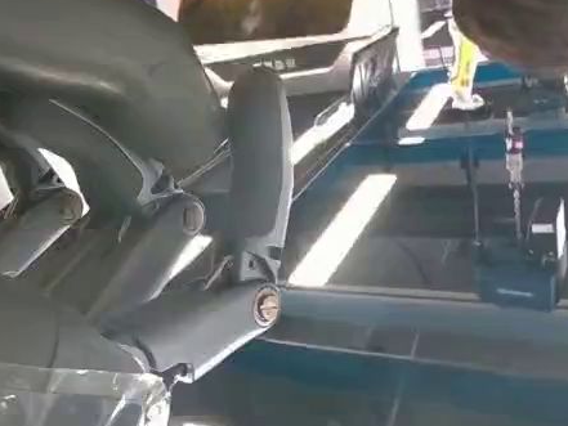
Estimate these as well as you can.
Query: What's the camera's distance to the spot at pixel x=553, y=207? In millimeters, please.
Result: 1893 mm, roughly.
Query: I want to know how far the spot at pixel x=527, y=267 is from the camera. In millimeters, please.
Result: Somewhere near 1919 mm.
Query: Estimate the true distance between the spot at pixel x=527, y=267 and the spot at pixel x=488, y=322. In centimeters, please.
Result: Looks like 36.8 cm.
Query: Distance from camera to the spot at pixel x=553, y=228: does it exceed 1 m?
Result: Yes.
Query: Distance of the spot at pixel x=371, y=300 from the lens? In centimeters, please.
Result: It's about 239.8 cm away.
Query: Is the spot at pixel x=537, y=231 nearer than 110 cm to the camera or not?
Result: No.
